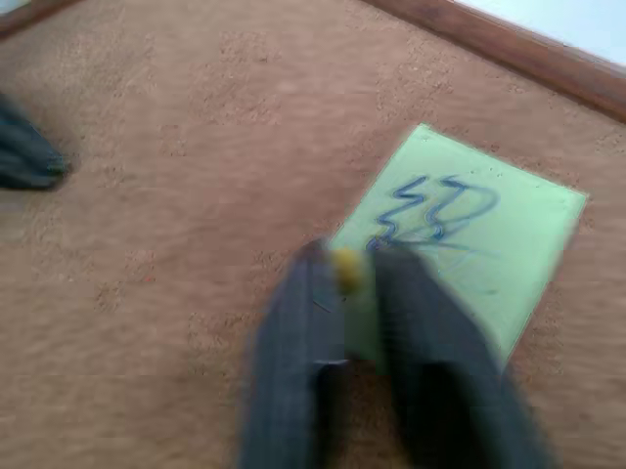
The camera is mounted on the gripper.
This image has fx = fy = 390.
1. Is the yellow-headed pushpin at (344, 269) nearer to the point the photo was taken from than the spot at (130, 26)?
yes
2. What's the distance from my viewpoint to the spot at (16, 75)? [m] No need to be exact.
0.17 metres
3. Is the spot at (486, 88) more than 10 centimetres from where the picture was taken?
yes
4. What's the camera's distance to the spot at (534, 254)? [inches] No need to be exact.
4 inches
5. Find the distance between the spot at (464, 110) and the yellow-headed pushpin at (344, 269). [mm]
77 millimetres
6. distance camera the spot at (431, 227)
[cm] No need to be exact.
11 centimetres
